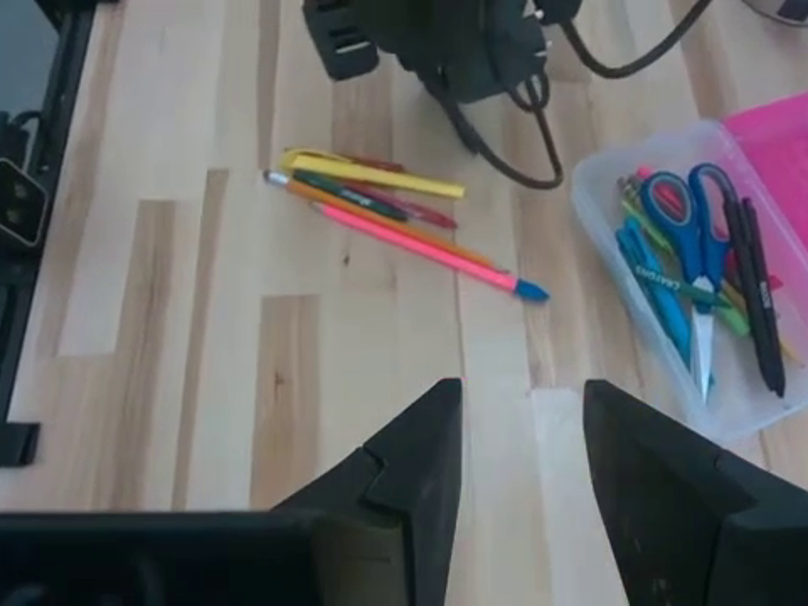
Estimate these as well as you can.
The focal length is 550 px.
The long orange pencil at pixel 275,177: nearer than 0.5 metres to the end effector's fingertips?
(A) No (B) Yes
(B)
